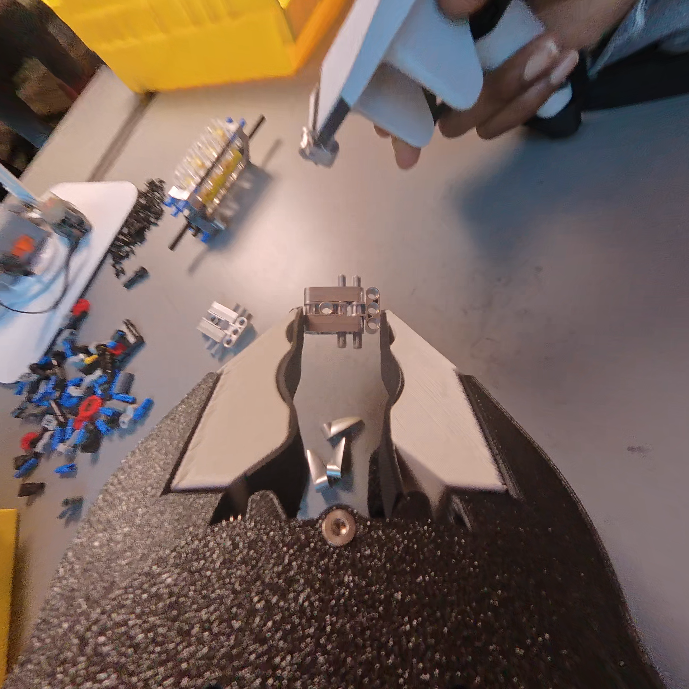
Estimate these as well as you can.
Query: Give me the range from the camera to the point at [519, 362].
Result: Roughly 6.0in.
Query: The point at [643, 443] — depth?
Result: Roughly 5.0in.
Query: For the log: distance between the point at [643, 443] and the point at [281, 190]?
Result: Roughly 11.3in.
Query: Can you estimate how far the point at [10, 241] is from the point at [519, 362]?
Result: Roughly 17.4in.
Query: What depth would a depth sensor at the camera report for the point at [636, 178]?
Result: Roughly 6.7in.
